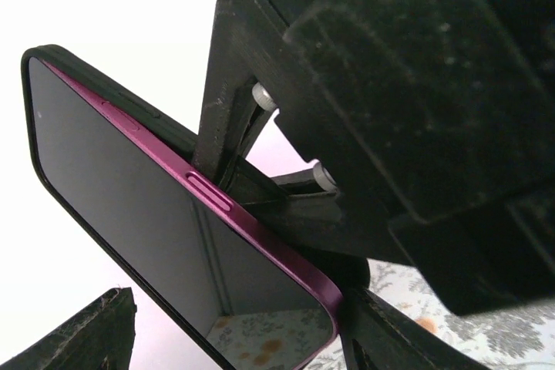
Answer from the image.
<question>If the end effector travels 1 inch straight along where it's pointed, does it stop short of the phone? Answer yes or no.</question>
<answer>No.</answer>
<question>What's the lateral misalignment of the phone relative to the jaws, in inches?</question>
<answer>0.2 to the right</answer>
